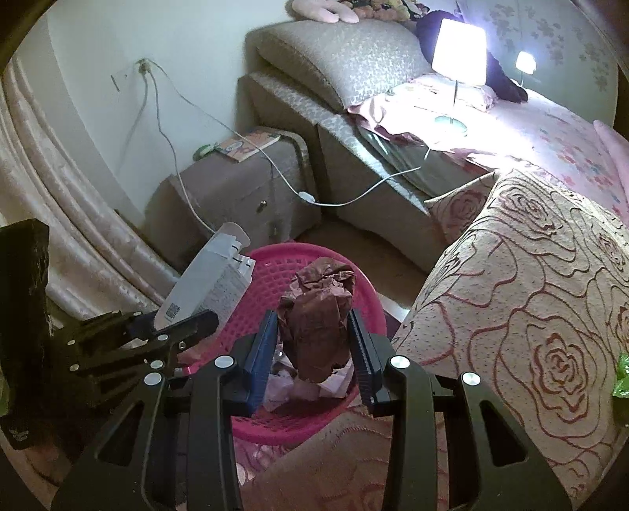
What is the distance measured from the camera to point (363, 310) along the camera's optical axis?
8.81 inches

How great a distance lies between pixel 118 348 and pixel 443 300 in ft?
0.765

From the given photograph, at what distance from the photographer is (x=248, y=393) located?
6.6 cm

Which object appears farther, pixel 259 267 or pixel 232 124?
pixel 232 124

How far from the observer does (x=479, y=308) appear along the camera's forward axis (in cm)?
12.6

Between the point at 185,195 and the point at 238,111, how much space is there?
51.7 centimetres

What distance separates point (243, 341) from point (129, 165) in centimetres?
99.1

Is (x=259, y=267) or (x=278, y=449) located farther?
(x=259, y=267)

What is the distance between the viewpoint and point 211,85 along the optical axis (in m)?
0.736

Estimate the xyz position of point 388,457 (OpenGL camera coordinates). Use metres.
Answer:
(0.039, -0.103, -0.090)

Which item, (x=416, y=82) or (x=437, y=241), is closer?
(x=437, y=241)

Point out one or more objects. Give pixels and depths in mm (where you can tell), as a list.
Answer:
- pink basket [366, 303]: 220 mm
- crumpled brown paper wad [319, 315]: 117 mm
- green scrap [621, 377]
- lit lamp [458, 51]
- carton [208, 283]: 164 mm

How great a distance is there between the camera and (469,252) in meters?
0.157

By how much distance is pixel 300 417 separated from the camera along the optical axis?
0.800ft

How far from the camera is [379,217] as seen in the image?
805mm

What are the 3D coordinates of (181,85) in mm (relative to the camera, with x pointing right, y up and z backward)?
(-509, 671, -652)

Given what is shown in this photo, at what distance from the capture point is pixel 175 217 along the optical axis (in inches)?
37.35

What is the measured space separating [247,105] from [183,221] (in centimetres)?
59.7
